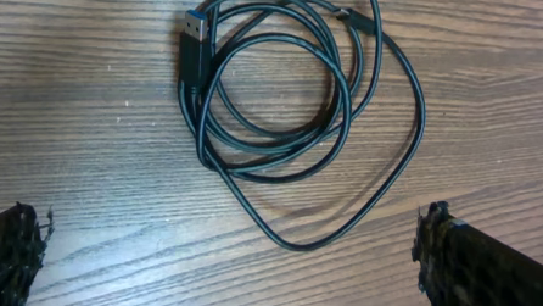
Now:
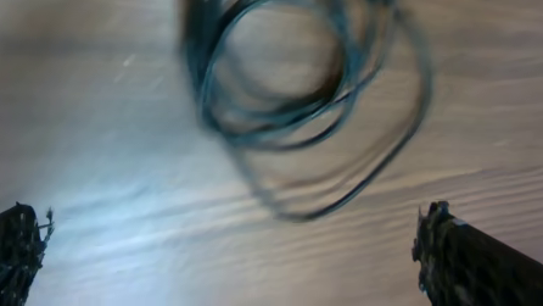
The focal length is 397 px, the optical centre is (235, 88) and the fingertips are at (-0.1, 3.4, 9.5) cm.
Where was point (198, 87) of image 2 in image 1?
[197, 123]
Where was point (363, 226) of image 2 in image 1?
[366, 252]
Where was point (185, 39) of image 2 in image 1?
[181, 79]
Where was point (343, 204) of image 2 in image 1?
[346, 231]
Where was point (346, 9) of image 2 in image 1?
[333, 41]
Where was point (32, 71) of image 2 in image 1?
[34, 117]
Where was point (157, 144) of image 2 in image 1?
[157, 182]
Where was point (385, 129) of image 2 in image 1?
[381, 154]
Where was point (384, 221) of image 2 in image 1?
[386, 246]
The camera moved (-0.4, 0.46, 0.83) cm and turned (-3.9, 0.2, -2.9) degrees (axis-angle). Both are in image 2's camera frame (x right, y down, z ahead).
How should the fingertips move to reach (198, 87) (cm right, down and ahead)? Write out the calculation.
Match in image 1: (197, 123)
Lens distortion: small
Without the rotation = (197, 123) rotated by (3.9, -0.2, 2.9) degrees = (195, 94)
Shift in y = 94 - 87 = 7 px, too small to triangulate
Estimated depth ≈ 23.3 cm
Right of the camera = (x - centre x) · depth / focal length = (198 - 235) · 23.3 / 397 = -2.2 cm
Down from the camera = (y - centre y) · depth / focal length = (87 - 88) · 23.3 / 397 = -0.1 cm
Offset = (right, down, depth) - fingertips = (-2.2, -0.1, 23.3) - (-0.1, 3.4, 9.5) = (-2.1, -3.5, 13.8) cm
Between the fingers? no
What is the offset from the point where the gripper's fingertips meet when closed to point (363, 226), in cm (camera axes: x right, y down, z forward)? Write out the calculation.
Match in image 1: (366, 252)
Lens distortion: small
Without the rotation = (366, 252) rotated by (3.9, -0.2, 2.9) degrees = (354, 227)
Shift in x = 354 - 363 = -9 px, too small to triangulate
Estimated depth ≈ 29.8 cm
Right of the camera = (x - centre x) · depth / focal length = (363 - 235) · 29.8 / 397 = 9.6 cm
Down from the camera = (y - centre y) · depth / focal length = (226 - 88) · 29.8 / 397 = 10.4 cm
Offset = (right, down, depth) - fingertips = (9.6, 10.4, 29.8) - (-0.1, 3.4, 9.5) = (9.7, 7.0, 20.3) cm
Between the fingers? no
